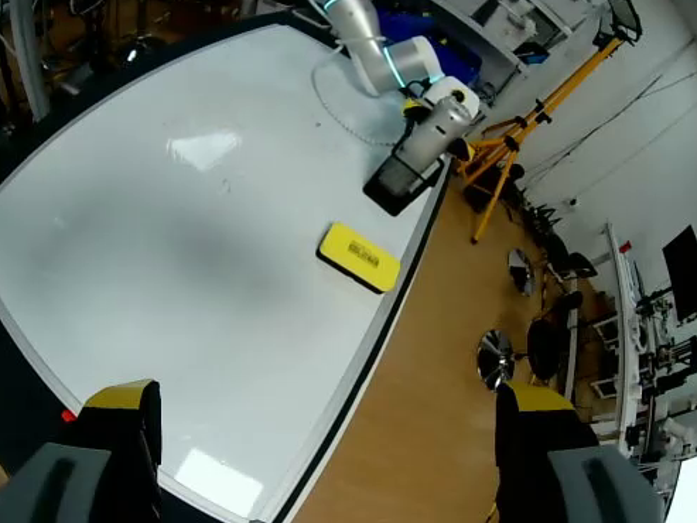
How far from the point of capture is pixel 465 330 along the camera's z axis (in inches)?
59.83

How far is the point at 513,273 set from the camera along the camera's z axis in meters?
1.911

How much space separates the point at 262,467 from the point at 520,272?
7.055 ft

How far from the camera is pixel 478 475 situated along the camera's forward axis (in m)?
1.201

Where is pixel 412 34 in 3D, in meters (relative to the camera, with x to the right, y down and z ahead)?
(0.385, -1.275, 1.300)

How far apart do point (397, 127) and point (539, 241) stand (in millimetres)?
2404

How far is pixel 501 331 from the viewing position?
5.397 feet

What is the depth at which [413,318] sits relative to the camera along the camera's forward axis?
139.9 centimetres

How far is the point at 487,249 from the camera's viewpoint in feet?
6.144

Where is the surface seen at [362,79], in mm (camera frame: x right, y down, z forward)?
(34, -363, 518)

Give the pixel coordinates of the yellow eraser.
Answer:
(359,259)

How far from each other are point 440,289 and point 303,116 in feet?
4.169

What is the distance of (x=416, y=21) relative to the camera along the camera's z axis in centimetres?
126.5

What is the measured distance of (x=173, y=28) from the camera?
1406mm

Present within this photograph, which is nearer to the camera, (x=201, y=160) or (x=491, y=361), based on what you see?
(x=201, y=160)

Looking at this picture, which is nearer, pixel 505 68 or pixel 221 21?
pixel 221 21

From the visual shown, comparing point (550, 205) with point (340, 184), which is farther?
point (550, 205)

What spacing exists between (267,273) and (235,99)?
1.069 ft
